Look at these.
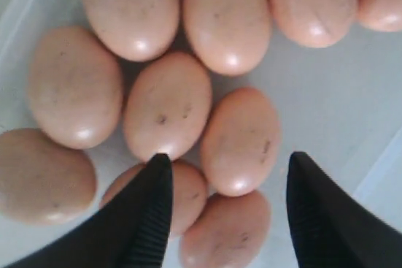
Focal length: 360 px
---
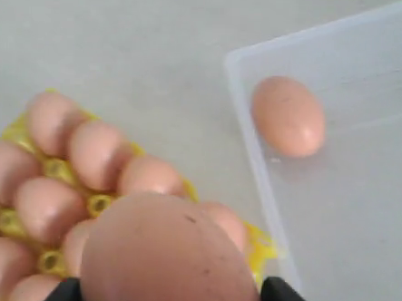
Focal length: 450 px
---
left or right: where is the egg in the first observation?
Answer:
left
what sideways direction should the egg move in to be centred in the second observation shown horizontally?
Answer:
left
